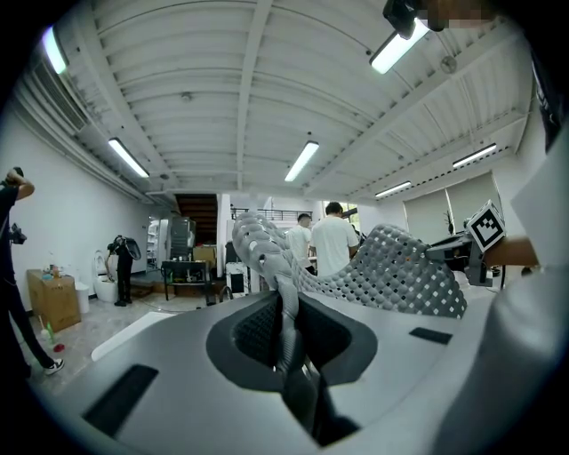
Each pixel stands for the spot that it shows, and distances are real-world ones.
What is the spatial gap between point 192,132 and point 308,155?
1786 millimetres

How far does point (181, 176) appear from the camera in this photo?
2545 mm

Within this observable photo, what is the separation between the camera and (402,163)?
2.261m

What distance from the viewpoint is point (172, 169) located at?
222.7 cm

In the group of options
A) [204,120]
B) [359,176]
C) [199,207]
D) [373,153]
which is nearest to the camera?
[204,120]

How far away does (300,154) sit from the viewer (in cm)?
186.8

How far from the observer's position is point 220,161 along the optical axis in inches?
90.00

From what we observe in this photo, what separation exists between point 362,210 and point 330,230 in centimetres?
490.6

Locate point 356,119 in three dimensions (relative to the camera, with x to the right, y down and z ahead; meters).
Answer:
(0.977, -1.487, 1.435)

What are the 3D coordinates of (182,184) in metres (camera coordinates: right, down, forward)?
(-2.518, -1.043, 2.746)

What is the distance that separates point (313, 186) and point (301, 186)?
19.14 inches

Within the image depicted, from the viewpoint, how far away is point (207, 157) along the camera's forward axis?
212.3 cm

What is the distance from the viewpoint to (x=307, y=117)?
148.9 cm

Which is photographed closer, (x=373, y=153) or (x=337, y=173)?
(x=373, y=153)

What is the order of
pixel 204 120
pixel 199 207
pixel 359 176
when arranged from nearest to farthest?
1. pixel 204 120
2. pixel 359 176
3. pixel 199 207

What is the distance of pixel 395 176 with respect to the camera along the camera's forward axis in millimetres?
2809

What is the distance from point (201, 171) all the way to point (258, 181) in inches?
55.23

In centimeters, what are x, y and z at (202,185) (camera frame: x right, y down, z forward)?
(-201.6, -101.0, 288.3)

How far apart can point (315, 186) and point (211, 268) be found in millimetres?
3218

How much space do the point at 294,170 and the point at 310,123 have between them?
0.845 m

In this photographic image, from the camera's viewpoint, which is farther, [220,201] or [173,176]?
[220,201]

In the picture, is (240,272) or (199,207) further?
(199,207)

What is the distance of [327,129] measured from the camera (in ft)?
5.500
